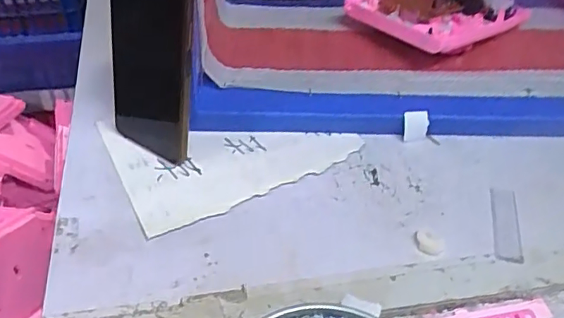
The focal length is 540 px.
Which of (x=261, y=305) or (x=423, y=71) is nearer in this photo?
(x=261, y=305)

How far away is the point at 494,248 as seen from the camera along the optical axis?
40.4cm

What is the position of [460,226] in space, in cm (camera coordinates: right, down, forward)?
(14.0, 5.3, 41.9)

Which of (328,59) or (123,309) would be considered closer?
(123,309)

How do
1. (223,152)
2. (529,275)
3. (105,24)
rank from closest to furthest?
(529,275) < (223,152) < (105,24)

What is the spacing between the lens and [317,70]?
0.534 meters

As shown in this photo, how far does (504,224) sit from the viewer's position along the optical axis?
422 millimetres

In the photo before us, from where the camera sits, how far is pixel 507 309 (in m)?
0.371

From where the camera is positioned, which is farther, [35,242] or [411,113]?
[35,242]

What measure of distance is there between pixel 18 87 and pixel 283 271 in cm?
95.1

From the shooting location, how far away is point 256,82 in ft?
1.665

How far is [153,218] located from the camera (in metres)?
0.408

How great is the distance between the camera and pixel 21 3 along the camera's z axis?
1.361 metres

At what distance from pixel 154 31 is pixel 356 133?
0.199 metres

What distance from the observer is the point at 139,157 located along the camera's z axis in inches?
17.92

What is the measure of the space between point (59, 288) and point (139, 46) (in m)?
0.225

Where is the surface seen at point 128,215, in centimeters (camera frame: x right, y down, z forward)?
(-11.7, 4.3, 41.0)

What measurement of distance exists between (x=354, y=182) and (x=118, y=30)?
0.803ft

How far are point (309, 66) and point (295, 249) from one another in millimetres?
217

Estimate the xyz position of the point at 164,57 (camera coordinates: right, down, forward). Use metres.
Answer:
(-0.105, -0.091, 0.480)

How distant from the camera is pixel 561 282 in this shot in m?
0.388

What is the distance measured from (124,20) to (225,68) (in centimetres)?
10.2

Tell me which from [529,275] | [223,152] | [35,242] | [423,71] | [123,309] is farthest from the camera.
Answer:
[35,242]
